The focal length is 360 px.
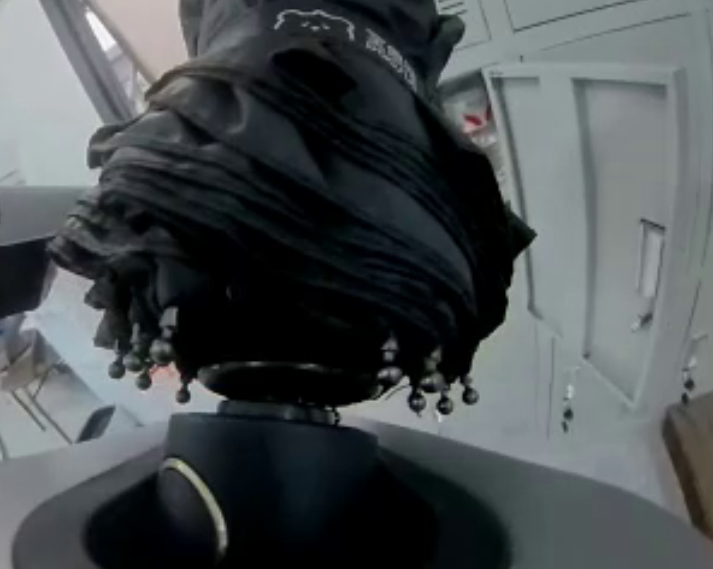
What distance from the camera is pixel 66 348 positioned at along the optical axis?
3.876ft

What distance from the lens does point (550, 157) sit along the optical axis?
42.1cm

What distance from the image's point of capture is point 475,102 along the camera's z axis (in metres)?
0.53

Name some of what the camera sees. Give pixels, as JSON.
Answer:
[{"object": "bunched canopy", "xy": [309, 182]}]

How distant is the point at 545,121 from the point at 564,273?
0.22m

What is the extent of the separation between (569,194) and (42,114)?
80.28 inches

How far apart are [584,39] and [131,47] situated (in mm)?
1566

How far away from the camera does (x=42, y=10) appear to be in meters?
0.90

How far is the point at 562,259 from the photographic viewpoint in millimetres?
502

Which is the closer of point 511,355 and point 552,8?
point 552,8

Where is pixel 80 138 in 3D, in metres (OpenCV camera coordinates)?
(-1.265, -0.653, 1.285)

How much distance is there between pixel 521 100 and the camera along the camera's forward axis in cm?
41.4

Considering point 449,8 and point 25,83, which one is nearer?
point 449,8

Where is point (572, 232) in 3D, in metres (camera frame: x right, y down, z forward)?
(0.281, -0.059, 0.452)

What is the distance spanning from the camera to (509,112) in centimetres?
45.3

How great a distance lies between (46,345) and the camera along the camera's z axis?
54.33 inches

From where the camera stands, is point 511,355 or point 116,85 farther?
point 116,85

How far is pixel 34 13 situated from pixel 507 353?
2105 mm
